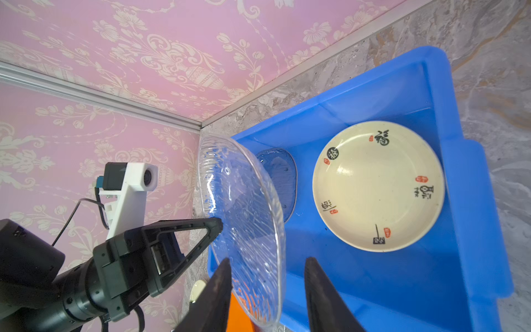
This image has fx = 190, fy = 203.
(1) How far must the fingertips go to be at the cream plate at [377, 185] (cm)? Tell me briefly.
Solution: The cream plate sits 20.2 cm from the gripper's fingertips.
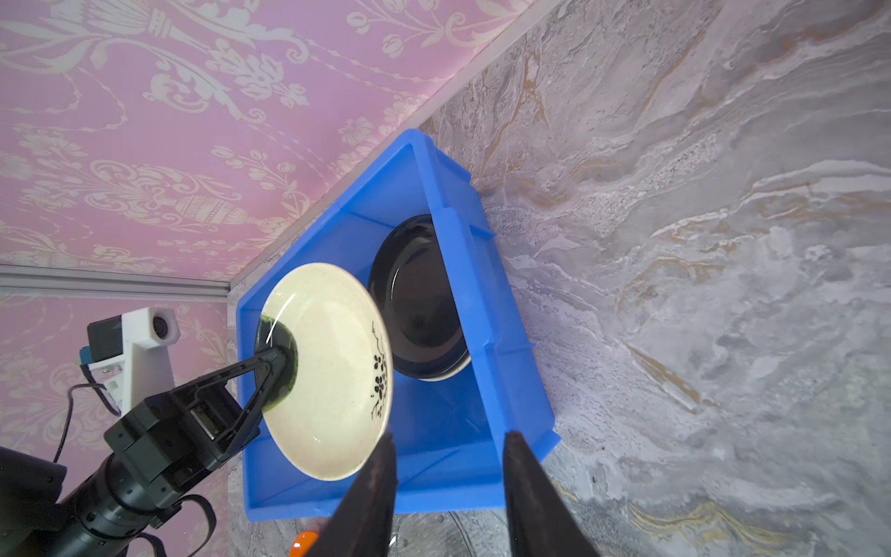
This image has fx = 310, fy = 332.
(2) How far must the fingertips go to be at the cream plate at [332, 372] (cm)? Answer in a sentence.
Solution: The cream plate at [332, 372] sits 18.8 cm from the gripper's fingertips.
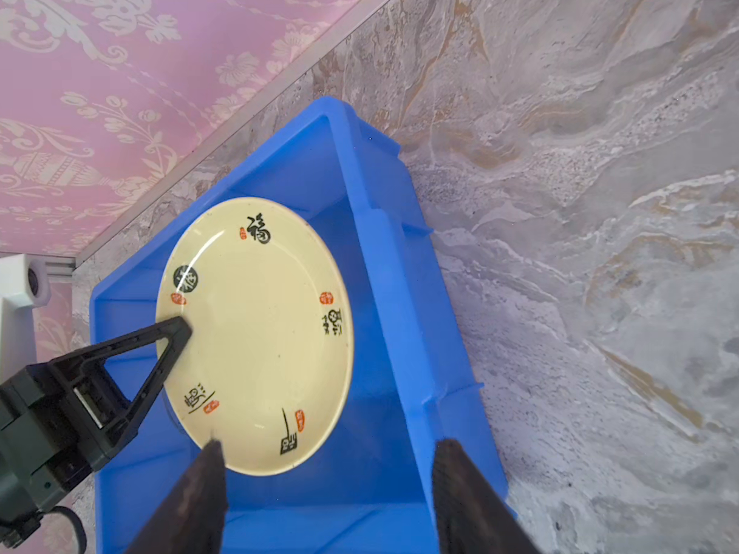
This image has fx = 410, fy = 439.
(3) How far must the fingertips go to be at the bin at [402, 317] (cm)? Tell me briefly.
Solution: The bin sits 10.6 cm from the gripper's fingertips.
